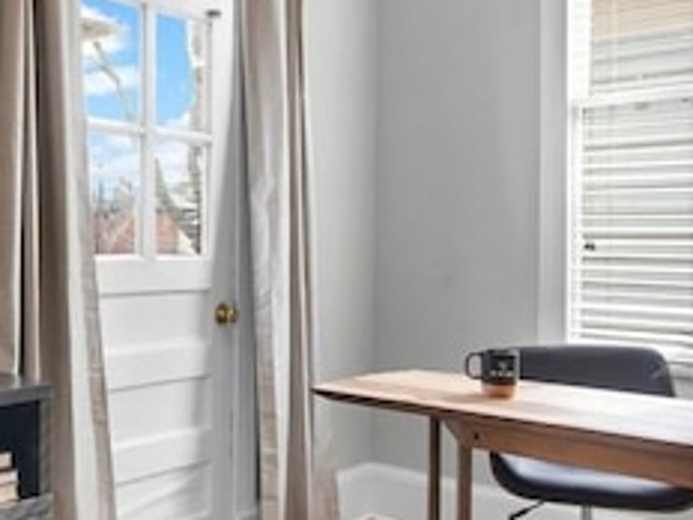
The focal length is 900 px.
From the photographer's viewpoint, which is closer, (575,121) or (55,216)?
(55,216)

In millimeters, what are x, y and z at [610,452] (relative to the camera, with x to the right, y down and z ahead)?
(523, 404, 2093)

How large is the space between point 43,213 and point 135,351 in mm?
619

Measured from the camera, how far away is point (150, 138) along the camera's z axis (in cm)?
280

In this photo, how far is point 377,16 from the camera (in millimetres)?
3912

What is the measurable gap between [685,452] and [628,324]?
149 cm

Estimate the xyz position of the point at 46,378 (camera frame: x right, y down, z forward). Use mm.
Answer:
(-811, 322, 2330)

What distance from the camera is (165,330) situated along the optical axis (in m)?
2.90

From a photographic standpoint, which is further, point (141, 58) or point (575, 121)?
point (575, 121)

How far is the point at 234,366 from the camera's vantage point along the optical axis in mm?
3200

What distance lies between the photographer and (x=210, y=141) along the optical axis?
3.07 meters

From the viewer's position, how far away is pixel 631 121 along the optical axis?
11.3 ft

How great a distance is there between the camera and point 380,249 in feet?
12.9

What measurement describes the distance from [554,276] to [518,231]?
0.69 ft

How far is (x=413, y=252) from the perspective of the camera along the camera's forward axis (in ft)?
12.6

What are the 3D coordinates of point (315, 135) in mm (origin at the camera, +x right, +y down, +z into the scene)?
(-143, -482, 3576)

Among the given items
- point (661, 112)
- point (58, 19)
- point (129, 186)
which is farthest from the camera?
point (661, 112)

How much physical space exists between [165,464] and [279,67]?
4.61 feet

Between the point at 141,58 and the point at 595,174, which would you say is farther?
the point at 595,174

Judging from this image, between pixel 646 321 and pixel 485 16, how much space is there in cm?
125

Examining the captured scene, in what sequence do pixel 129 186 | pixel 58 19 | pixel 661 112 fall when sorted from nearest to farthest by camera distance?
pixel 58 19 → pixel 129 186 → pixel 661 112

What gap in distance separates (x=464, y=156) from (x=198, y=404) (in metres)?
1.45

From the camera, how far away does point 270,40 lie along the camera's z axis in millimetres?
3138
